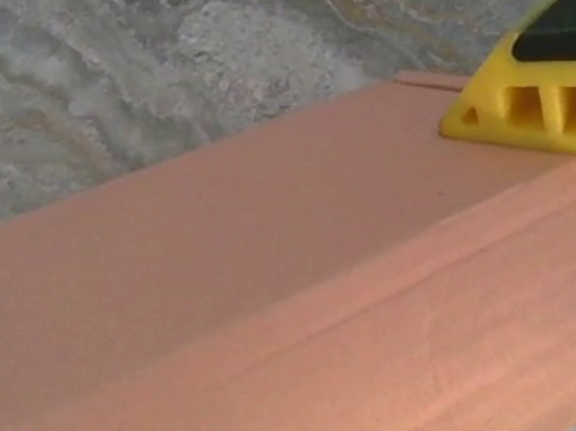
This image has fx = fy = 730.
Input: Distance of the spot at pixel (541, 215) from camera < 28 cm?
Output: Yes
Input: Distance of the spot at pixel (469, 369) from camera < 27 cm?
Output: Yes
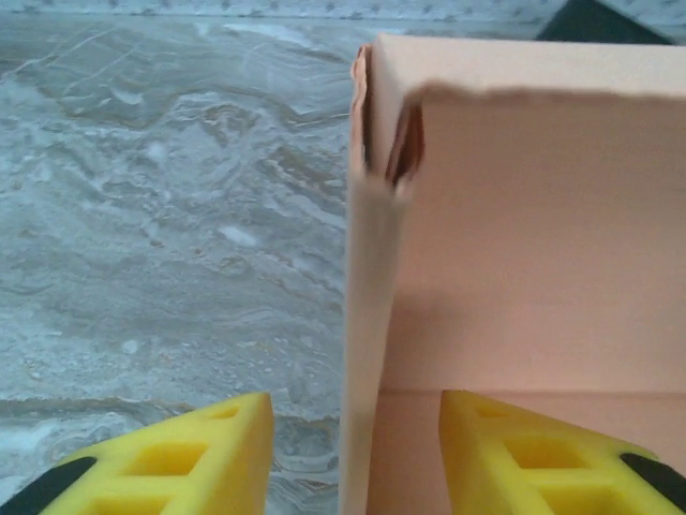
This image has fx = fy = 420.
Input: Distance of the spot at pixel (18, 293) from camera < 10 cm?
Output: No
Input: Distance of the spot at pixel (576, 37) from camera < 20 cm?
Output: No
